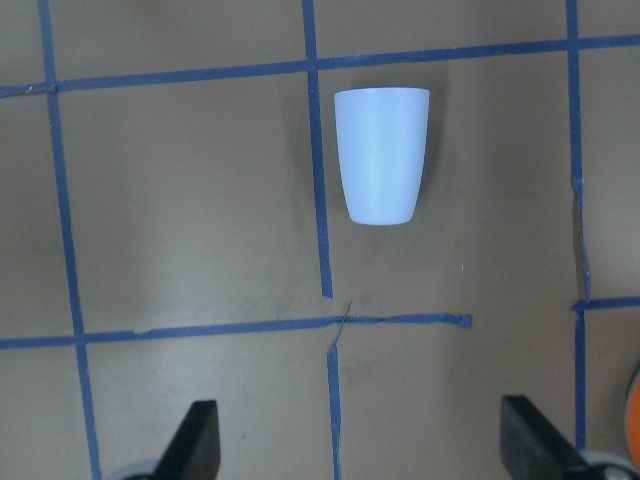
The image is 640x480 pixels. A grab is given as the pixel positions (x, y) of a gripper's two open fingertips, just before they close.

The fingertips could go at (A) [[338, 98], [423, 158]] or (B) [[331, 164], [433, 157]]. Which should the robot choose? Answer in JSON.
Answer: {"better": "B", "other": "slips"}

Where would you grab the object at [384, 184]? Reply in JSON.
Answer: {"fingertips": [[327, 160], [434, 159]]}

